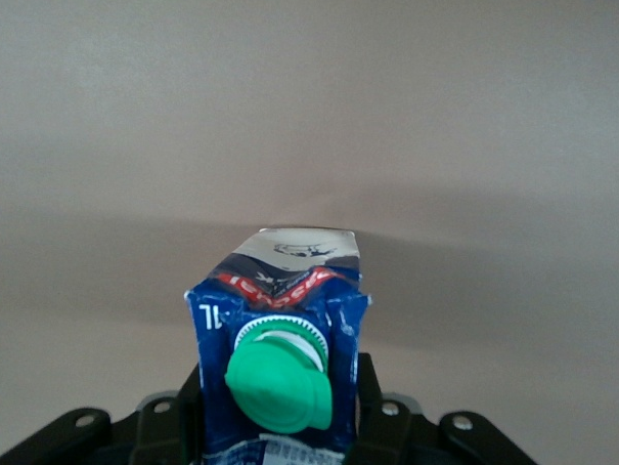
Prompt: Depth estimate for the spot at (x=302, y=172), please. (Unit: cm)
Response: 31.1 centimetres

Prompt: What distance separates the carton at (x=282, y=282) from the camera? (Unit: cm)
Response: 15.7 centimetres

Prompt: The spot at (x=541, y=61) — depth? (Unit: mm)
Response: 289 millimetres

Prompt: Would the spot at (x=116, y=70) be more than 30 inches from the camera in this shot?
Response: no

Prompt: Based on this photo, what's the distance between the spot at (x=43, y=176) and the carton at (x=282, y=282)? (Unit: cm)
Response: 26.0 centimetres

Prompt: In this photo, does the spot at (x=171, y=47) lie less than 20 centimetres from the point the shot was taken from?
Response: no

